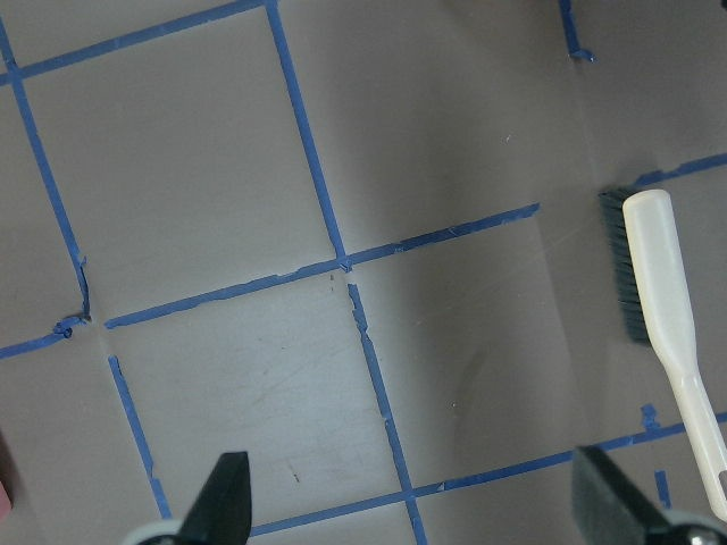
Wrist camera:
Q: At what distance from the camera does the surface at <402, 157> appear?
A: 0.472 m
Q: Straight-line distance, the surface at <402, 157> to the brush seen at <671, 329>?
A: 0.268 m
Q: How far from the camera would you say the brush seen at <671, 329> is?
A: 0.431 m
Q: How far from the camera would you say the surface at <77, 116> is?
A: 0.474 m
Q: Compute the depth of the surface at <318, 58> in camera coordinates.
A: 0.462 m
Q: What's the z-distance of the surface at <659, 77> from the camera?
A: 0.457 m
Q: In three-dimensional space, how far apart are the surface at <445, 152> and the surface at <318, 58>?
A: 0.139 m
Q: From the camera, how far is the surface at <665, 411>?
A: 0.499 m
